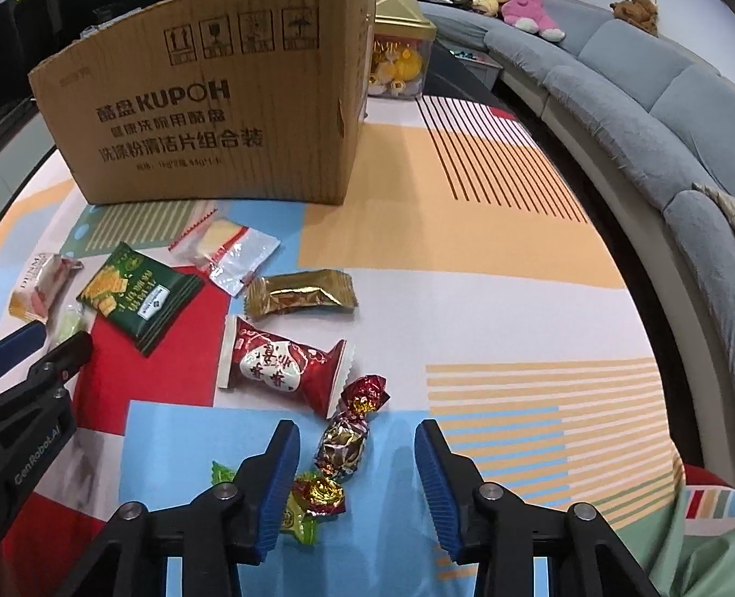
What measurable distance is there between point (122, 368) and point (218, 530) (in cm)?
13.4

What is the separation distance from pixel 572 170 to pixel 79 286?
142.8 centimetres

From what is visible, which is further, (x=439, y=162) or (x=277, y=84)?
(x=439, y=162)

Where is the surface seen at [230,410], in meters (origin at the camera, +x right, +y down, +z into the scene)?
(-0.062, 0.050, 0.136)

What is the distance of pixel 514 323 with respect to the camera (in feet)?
0.574

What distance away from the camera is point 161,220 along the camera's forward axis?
0.204 meters

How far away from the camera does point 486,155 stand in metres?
0.282

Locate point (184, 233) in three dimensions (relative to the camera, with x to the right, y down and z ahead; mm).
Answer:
(-113, -44, 182)

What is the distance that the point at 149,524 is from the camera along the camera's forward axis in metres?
0.054

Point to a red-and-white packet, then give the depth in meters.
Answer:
[287,366], 0.130 meters

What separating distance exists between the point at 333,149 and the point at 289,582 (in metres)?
0.215

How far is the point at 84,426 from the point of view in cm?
11.9

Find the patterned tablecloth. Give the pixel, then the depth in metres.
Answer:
(459, 227), 0.215 metres

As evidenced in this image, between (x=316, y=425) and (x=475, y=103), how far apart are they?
1.384 ft

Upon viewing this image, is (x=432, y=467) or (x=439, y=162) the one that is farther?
(x=439, y=162)

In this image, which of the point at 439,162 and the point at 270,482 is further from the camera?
the point at 439,162

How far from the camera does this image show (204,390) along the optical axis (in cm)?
14.0

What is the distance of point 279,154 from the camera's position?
18.0cm

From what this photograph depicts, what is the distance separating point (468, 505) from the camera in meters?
0.067
